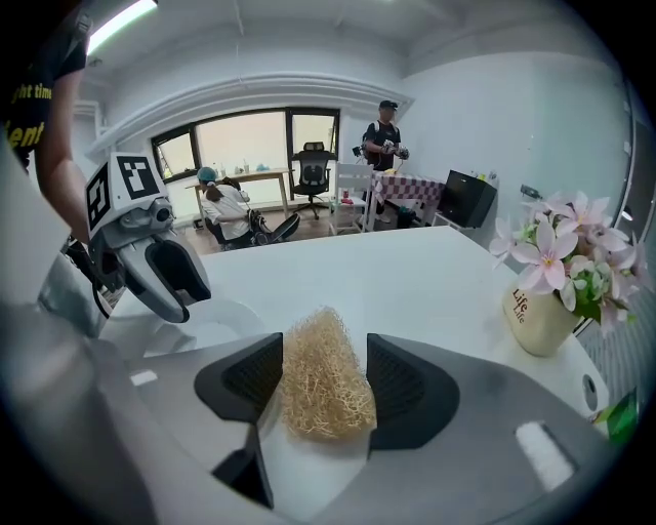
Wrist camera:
- distant one of pixel x=357, y=340, pixel x=398, y=162: pixel x=398, y=162
- estimated 3D distance, pixel x=191, y=193 to pixel x=268, y=195: 1.44 m
- distance from pixel x=338, y=144 to pixel x=392, y=297: 3.21 m
- pixel x=392, y=297 distance from lens: 0.19 m
